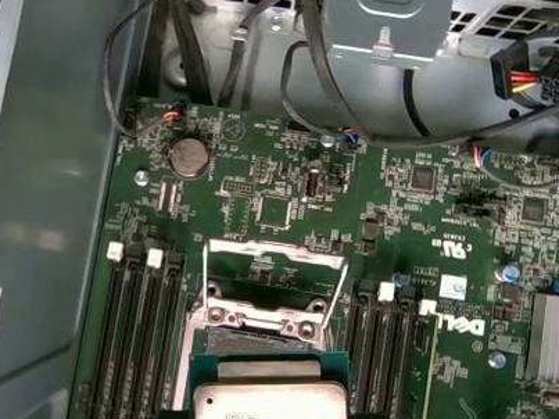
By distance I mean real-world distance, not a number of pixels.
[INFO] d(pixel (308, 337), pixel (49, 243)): 134 mm.
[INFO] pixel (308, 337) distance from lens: 279 mm.
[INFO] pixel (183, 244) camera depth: 287 mm.
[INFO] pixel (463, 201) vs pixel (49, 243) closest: Pixel (49, 243).
